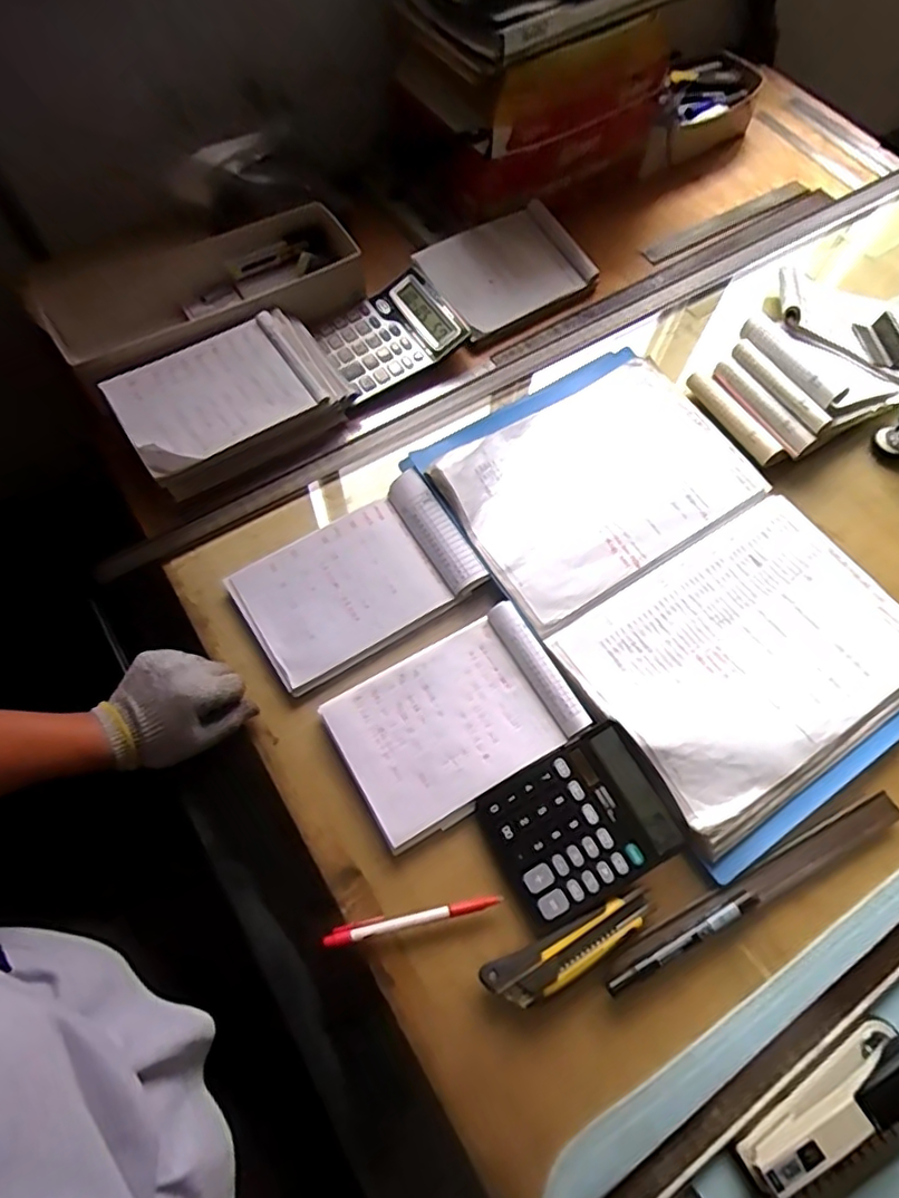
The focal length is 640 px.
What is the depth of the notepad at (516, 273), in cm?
79.2
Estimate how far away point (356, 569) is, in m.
0.60
